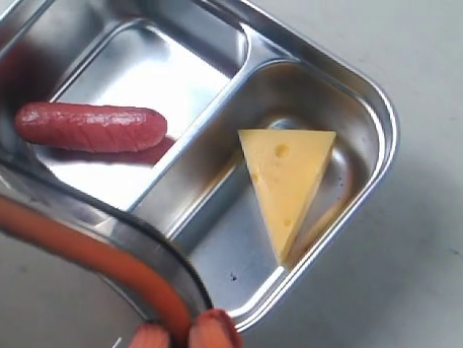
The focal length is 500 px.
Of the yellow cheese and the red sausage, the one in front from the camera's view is the yellow cheese.
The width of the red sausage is 1.2 inches.
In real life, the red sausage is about 3.7 inches long.
